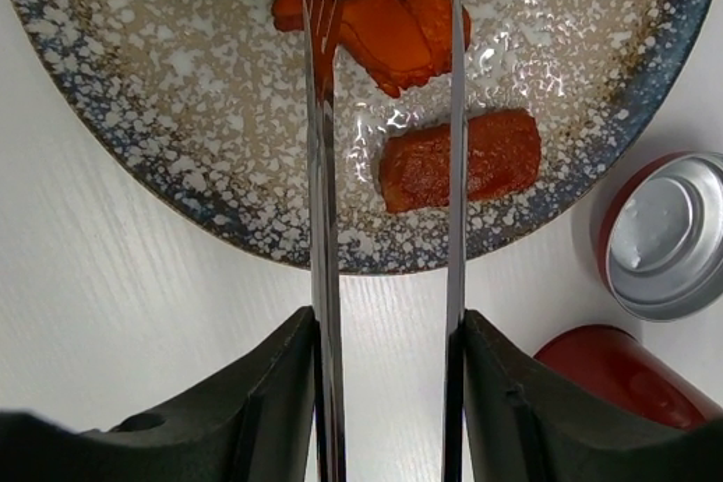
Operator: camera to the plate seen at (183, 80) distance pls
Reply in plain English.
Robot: 8.2 inches from the camera.
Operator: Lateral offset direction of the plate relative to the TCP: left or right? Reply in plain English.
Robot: Looks like left.
